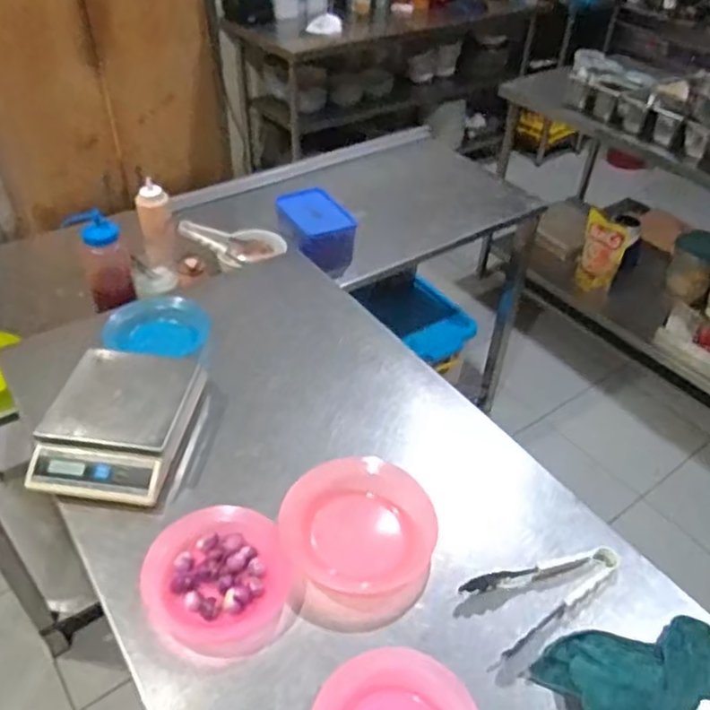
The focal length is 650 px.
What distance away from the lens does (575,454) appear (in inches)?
79.21

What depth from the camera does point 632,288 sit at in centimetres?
224.4

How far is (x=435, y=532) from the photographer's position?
0.795 m

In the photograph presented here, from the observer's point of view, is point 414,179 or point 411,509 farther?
point 414,179

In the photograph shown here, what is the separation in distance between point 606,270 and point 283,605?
1.866 m

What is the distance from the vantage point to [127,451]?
845mm

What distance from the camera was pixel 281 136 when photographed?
278.3 cm

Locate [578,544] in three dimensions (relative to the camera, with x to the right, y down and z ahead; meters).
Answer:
(0.288, 0.244, 0.831)

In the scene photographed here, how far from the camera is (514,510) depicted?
0.865 meters

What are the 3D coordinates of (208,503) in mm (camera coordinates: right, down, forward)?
(-194, 196, 854)

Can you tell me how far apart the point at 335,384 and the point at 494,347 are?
3.234ft

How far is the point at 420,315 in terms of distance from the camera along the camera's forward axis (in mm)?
1862

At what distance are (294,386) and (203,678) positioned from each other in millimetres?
445

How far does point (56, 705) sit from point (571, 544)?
120.8 cm

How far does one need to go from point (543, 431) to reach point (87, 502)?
5.127 ft

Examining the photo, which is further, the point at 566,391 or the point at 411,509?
the point at 566,391

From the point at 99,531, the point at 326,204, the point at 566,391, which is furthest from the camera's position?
the point at 566,391

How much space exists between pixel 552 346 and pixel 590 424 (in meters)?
0.416

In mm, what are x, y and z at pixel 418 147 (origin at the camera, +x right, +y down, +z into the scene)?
(174, -571, 1779)

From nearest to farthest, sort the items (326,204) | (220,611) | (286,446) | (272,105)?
(220,611) → (286,446) → (326,204) → (272,105)

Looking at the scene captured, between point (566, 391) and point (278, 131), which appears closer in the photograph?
point (566, 391)

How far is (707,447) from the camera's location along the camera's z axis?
6.528 feet

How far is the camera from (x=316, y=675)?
0.696 meters
